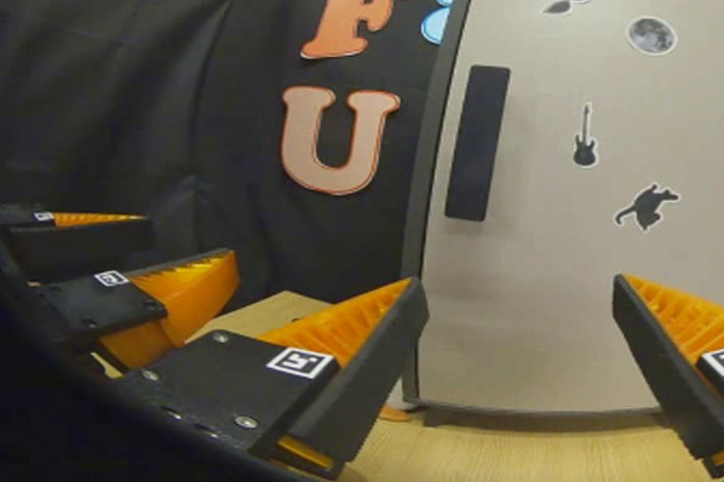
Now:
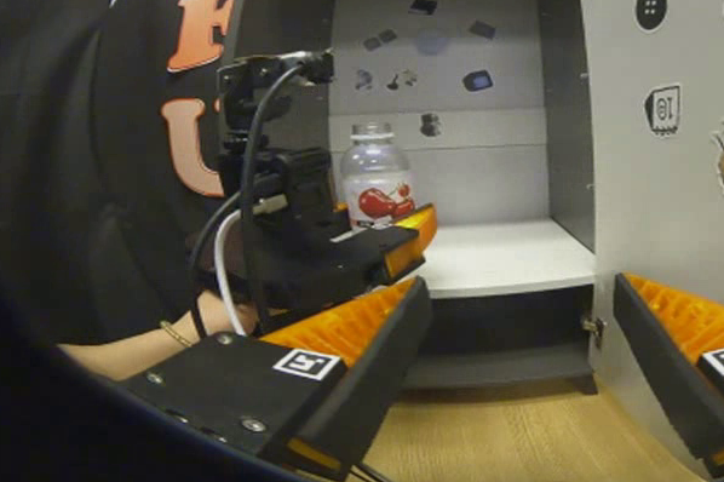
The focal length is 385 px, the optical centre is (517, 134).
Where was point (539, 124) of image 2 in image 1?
hidden
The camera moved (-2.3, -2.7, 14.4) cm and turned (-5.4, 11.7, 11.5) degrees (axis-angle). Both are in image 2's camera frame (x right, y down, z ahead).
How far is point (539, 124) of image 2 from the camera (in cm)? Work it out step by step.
Match in image 1: hidden, so can't triangulate
Depth by eye ≈ 68.9 cm
